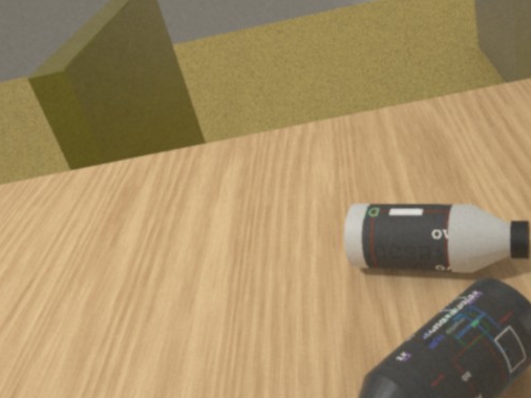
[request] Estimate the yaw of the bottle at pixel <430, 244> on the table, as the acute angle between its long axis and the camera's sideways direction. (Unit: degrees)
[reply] 23
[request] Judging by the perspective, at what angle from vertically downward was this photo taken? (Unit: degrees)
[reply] 60
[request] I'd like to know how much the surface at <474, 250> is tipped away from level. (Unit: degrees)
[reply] 77
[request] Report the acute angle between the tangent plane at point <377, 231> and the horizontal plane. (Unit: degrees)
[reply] 45
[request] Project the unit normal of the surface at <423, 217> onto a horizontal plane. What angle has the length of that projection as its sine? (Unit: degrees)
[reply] 18
